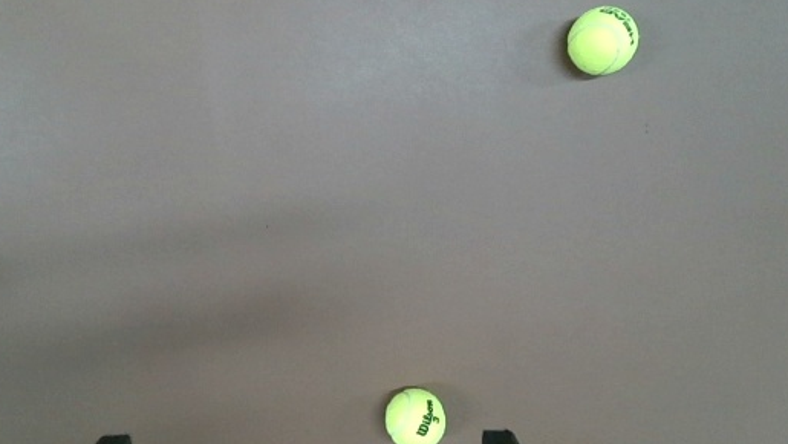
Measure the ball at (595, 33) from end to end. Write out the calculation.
Physical span ≈ 6.5 cm
Edges: (579, 17), (626, 63)
Span in the image = √((626 - 579)² + (63 - 17)²) = 66 px
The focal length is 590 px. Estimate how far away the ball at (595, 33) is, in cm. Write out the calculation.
Depth = focal length · physical span / span in the image = 590 · 6.5 / 66 = 58.1 cm
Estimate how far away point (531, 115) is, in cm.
64.1
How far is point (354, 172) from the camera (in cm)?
65.1
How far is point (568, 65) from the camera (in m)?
0.632
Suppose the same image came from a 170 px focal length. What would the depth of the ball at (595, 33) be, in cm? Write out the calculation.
Depth = focal length · physical span / span in the image = 170 · 6.5 / 66 = 16.7 cm
